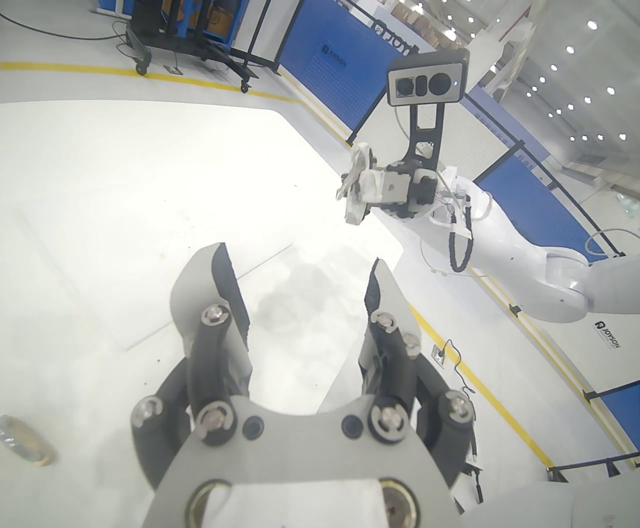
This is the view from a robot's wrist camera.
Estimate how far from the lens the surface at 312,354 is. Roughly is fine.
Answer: Close to 0.3 m.
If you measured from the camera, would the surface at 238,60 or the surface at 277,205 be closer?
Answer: The surface at 277,205 is the nearer one.
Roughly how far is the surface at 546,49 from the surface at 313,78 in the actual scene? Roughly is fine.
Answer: Around 4.0 m.
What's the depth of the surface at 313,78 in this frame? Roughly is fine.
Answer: Around 3.0 m.
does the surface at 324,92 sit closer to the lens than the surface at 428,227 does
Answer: no
